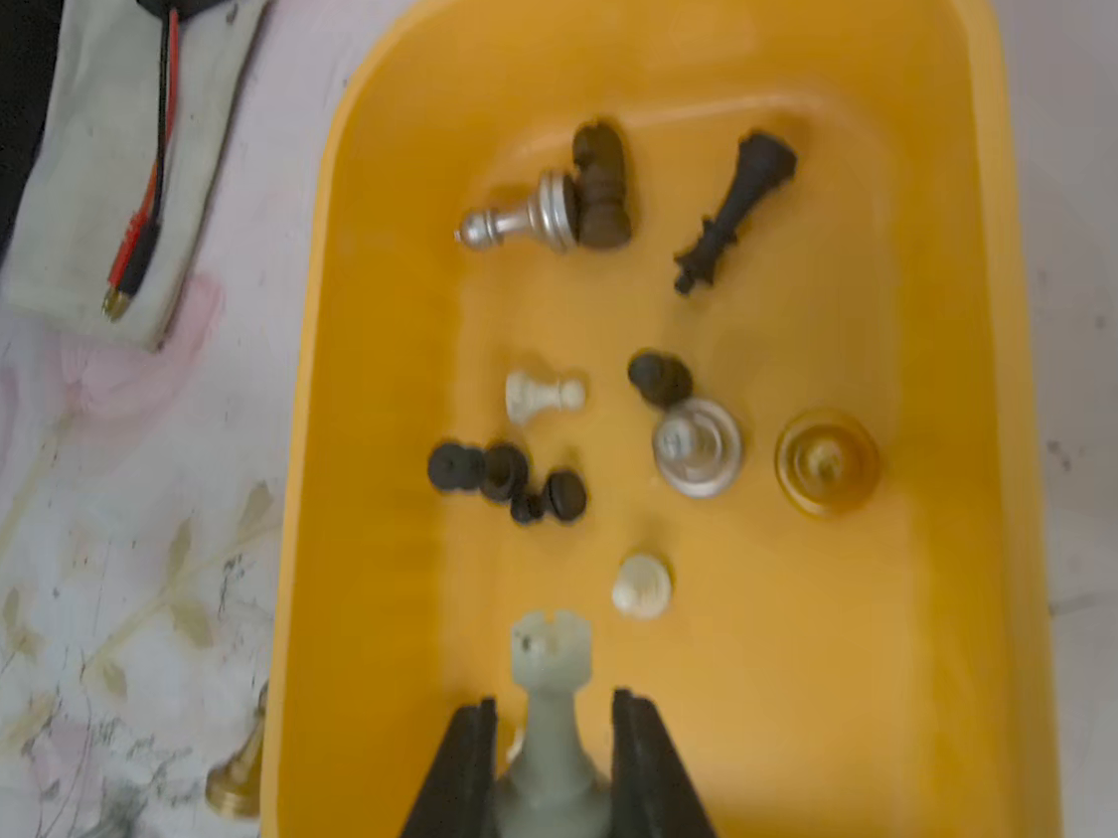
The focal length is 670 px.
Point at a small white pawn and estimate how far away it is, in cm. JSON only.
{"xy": [530, 396], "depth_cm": 21.0}
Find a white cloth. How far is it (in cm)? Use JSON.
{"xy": [99, 122], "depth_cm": 31.6}
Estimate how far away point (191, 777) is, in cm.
26.0
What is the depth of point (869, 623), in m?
0.172
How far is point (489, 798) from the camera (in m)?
0.078
